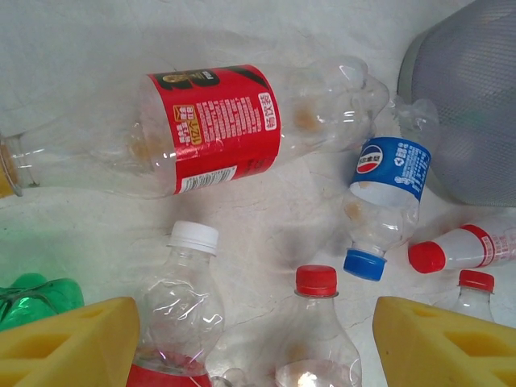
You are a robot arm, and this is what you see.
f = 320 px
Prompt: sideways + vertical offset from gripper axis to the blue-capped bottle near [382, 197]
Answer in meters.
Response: Right: 0.104 meters; down: 0.042 meters.

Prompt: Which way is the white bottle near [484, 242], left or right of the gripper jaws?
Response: Right.

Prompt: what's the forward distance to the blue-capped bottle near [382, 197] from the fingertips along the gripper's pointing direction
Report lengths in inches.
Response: 6.3 inches.

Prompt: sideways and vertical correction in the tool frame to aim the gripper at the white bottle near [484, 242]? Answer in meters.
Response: Right: 0.235 meters; down: 0.111 meters.

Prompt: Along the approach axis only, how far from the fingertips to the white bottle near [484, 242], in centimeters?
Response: 19.6 centimeters.

